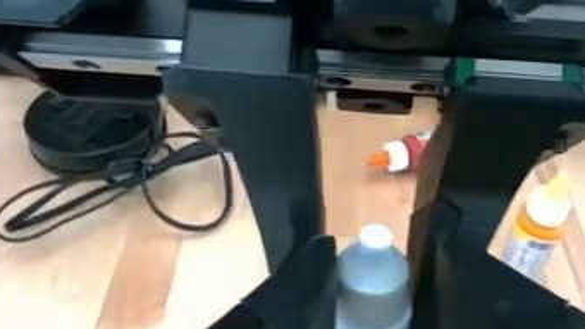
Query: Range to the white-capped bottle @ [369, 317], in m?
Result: Approximately 0.111 metres.
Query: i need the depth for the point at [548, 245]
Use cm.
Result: Approximately 39.6 centimetres.
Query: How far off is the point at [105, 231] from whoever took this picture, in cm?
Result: Approximately 48.4 centimetres.
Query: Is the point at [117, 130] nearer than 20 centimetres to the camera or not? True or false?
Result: False.
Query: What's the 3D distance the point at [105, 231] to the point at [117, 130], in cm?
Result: Approximately 9.8 centimetres.
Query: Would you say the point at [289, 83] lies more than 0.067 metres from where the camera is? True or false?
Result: True.
